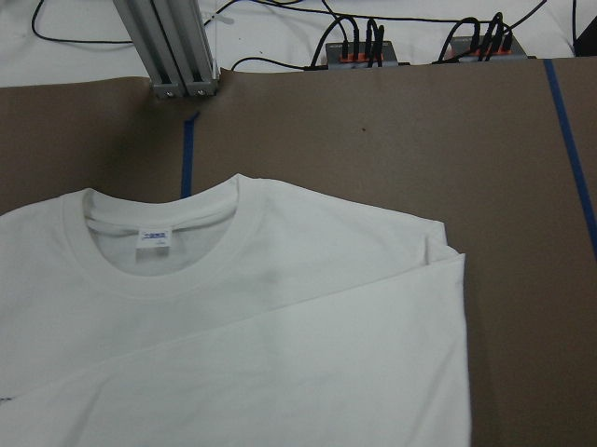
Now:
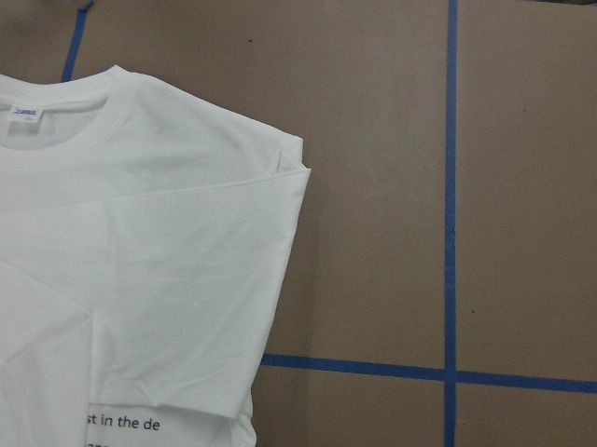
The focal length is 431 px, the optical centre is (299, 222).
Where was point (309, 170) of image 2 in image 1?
[463, 256]
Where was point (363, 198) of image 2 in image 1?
[519, 277]
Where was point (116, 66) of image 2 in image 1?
[238, 175]
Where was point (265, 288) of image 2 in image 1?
[455, 392]
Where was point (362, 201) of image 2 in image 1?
[518, 280]
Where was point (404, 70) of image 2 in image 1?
[522, 139]
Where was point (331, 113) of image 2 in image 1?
[463, 192]
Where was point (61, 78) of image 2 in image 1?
[180, 193]
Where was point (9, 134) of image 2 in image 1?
[138, 260]
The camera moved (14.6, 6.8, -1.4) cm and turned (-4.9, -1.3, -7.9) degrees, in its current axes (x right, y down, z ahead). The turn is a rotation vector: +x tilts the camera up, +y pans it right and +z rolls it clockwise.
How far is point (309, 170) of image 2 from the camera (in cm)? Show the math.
Match in image 1: (463, 256)
Lens distortion: small
With the camera's turn undone = (463, 256) rotated by (4.9, 1.3, 7.9) degrees = (470, 242)
Parallax in x = 470 - 309 = 161 px
Pixels from centre = 470 - 299 = 171 px
Depth = (focal length × move right - pixels from centre × move ahead) / parallax = (431 × 14.6 - 171 × (-1.4)) / 161 = (6292.6 - (-239.4)) / 161 = 6532 / 161 = 40.6 cm
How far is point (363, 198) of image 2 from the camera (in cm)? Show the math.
Match in image 1: (519, 277)
Lens distortion: small
With the camera's turn undone = (519, 277) rotated by (4.9, 1.3, 7.9) degrees = (522, 271)
Parallax in x = 522 - 363 = 159 px
Pixels from centre = 522 - 299 = 223 px
Depth = (focal length × move right - pixels from centre × move ahead) / parallax = (431 × 14.6 - 223 × (-1.4)) / 159 = (6292.6 - (-312.2)) / 159 = 6604.8 / 159 = 41.5 cm
